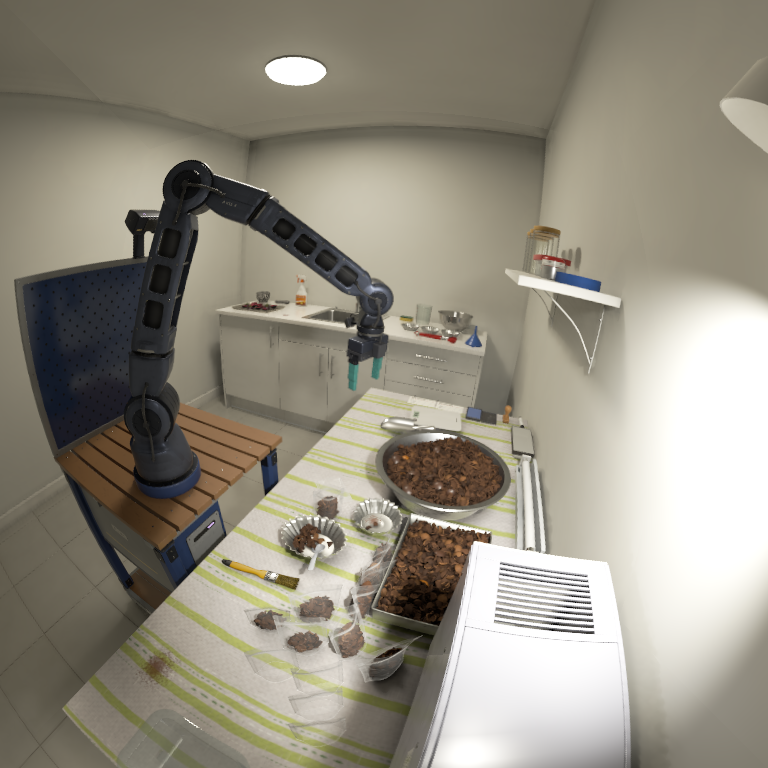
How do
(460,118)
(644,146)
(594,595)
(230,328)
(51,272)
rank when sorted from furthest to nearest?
(230,328) → (460,118) → (51,272) → (644,146) → (594,595)

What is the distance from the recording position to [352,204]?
100.82 inches

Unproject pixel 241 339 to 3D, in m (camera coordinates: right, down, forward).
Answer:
(-1.149, -0.359, 2.627)

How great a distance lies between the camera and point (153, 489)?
72.2 cm

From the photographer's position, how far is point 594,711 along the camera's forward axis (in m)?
0.186

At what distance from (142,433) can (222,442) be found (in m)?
0.346

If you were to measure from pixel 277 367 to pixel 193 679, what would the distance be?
92.40 inches

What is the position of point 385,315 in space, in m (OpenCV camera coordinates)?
(0.012, -0.553, 2.767)

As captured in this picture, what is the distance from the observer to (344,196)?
8.381 feet

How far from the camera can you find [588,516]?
585mm

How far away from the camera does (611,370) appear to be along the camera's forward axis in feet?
2.093

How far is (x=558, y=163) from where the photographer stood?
145.5cm

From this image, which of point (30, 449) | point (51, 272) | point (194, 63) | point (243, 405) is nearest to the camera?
point (51, 272)

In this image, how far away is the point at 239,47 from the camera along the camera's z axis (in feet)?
3.290

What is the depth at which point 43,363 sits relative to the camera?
0.688 metres

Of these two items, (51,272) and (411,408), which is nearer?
(51,272)

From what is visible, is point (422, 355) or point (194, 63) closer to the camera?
point (194, 63)

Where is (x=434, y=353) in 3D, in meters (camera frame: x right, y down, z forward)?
(0.321, -0.194, 2.185)

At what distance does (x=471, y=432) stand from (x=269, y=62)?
2.117 m

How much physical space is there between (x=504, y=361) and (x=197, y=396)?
268.8 cm

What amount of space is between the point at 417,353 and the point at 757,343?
2.031 metres

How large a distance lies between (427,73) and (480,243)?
131.4 centimetres

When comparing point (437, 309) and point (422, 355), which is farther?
point (437, 309)
